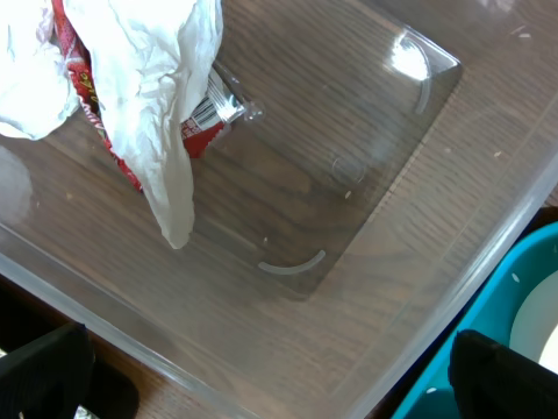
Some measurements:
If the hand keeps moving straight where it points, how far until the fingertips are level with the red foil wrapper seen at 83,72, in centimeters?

Close to 12.0 cm.

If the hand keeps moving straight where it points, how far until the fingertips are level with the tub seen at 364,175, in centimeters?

Close to 12.7 cm.

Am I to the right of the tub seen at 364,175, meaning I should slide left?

No

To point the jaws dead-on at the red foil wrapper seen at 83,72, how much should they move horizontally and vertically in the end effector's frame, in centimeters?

Move 9.1 cm left and 5.2 cm up.

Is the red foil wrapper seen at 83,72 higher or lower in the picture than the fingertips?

The red foil wrapper seen at 83,72 is higher in the picture.

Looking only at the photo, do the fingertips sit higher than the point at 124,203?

No.

